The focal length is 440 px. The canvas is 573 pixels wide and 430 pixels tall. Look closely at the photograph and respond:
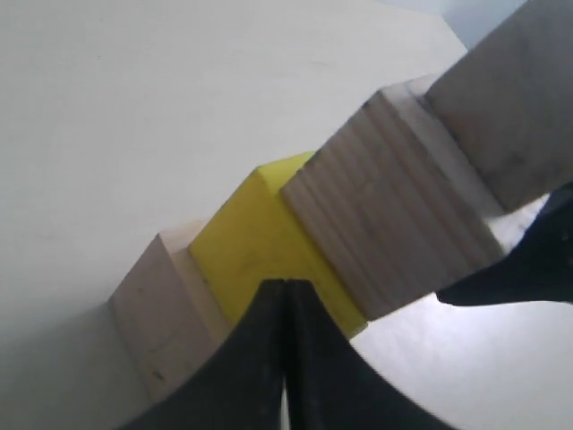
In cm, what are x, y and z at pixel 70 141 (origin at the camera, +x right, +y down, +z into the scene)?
(-13.0, -3.2, 26.9)

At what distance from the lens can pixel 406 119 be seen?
0.112 metres

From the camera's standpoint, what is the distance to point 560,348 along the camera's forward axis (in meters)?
0.470

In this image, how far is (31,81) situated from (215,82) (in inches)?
5.58

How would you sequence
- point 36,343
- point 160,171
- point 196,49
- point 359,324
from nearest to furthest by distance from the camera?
1. point 359,324
2. point 36,343
3. point 160,171
4. point 196,49

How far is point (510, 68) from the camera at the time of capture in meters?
0.106

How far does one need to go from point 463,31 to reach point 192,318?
3.166 ft

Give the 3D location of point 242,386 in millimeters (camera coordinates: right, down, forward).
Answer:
(-7, 30, 69)

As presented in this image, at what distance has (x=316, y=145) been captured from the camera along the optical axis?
411 millimetres

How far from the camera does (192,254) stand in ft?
0.607

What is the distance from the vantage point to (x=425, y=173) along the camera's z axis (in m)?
0.111

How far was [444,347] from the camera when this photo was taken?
366 millimetres

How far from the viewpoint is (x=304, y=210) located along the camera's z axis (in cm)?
13.9

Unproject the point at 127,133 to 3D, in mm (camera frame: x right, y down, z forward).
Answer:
(-105, -41, 296)

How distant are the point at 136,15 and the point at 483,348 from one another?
1.350 ft

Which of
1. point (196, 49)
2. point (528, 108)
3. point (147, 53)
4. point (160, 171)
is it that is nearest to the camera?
point (528, 108)

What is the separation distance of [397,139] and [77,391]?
0.614 feet

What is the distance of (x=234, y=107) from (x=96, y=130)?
4.79 inches

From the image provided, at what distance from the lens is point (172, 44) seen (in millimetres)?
369

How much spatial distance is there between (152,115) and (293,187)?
0.687 feet

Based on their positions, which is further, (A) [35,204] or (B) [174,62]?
(B) [174,62]

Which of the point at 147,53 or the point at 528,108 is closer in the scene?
the point at 528,108

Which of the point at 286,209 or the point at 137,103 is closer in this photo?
the point at 286,209
